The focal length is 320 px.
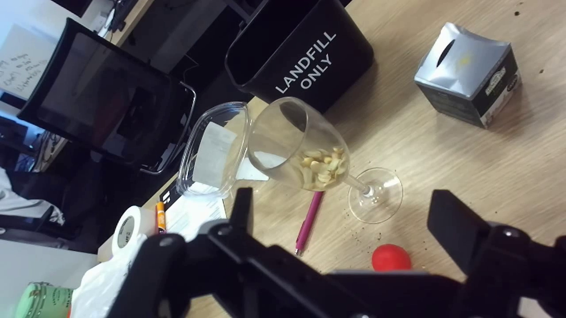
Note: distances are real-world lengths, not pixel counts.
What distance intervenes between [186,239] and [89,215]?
2745 mm

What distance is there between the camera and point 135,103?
1.772 meters

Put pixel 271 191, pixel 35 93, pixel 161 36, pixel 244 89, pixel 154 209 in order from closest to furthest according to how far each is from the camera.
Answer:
pixel 244 89
pixel 271 191
pixel 154 209
pixel 35 93
pixel 161 36

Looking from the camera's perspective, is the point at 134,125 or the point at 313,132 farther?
the point at 134,125

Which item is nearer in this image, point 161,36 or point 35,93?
point 35,93

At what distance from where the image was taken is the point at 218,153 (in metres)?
0.694

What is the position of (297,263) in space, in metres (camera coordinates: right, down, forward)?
(0.004, 0.029, 0.091)

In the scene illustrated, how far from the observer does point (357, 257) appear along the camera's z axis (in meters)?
0.445

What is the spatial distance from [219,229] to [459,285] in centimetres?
7.5

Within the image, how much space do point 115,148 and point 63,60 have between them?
53.9cm

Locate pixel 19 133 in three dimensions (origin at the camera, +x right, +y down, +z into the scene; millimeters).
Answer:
(-2635, -274, 3253)

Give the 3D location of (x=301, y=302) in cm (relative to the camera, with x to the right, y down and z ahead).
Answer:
(0.4, 3.4, 7.7)

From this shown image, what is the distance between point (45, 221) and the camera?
2540mm

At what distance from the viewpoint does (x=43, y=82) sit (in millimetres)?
1375

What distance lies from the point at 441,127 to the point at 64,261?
104.8 cm

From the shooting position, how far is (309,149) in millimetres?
299

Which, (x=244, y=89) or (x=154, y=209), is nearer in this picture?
(x=244, y=89)

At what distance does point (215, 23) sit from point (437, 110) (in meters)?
3.232

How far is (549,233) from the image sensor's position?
1.046 ft

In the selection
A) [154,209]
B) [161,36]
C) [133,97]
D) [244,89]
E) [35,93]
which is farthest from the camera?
[161,36]

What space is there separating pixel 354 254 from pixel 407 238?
0.251 feet

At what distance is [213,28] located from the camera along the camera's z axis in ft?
10.664

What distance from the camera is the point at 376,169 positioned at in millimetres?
472
